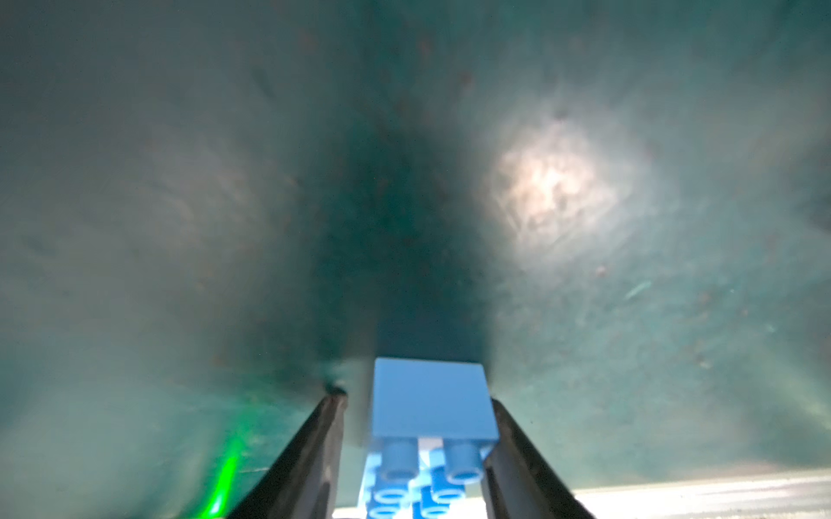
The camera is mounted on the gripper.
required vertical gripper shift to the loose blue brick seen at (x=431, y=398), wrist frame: 0.022 m up
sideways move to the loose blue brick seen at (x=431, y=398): 0.005 m right
